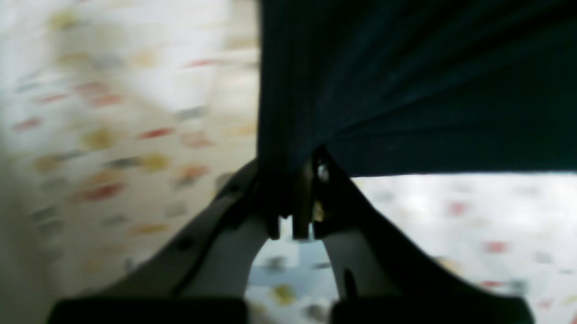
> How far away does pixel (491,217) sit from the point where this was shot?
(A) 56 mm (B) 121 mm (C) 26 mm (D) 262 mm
(B)
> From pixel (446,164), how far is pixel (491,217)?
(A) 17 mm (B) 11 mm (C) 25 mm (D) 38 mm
(D)
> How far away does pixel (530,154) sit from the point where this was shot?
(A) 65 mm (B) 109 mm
(B)
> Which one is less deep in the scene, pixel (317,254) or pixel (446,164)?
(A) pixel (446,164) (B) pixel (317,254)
(A)
